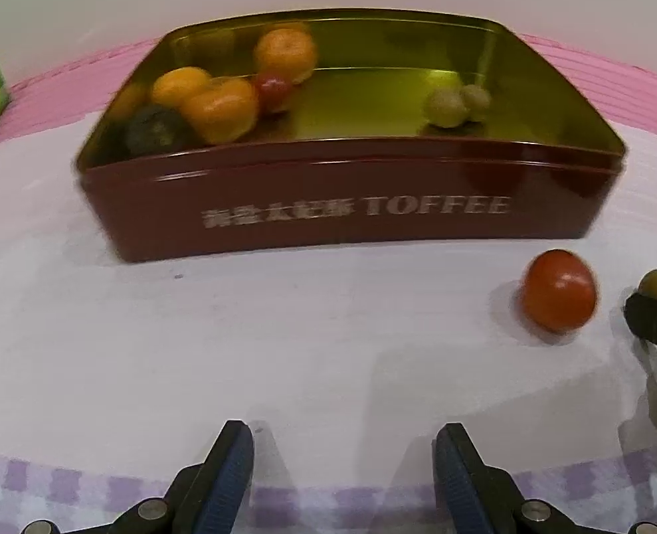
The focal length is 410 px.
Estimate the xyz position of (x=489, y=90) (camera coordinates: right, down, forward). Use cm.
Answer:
(11.6, -13.4, 26.7)

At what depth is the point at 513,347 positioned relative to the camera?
13.9cm

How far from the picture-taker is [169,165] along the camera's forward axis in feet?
0.438

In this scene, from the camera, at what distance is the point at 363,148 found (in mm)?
134

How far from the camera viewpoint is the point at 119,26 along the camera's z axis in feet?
1.130

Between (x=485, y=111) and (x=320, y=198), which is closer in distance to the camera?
(x=320, y=198)

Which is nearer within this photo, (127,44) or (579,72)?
(579,72)

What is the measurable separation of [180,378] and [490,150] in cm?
13.7

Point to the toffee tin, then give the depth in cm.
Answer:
(353, 206), 15.5 cm

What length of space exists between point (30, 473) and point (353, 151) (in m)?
0.166

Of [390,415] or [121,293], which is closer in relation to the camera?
[390,415]

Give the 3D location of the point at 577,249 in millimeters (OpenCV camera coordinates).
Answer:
(118, -12, 169)

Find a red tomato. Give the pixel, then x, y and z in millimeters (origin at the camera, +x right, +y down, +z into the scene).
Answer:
(559, 291), at (80, 6, 126)

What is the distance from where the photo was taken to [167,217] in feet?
0.496

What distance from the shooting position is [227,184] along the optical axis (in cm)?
14.2

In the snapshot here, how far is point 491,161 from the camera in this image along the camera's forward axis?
0.457ft

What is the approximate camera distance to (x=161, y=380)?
0.437 ft

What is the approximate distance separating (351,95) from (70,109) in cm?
23.8

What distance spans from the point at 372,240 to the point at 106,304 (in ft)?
0.379
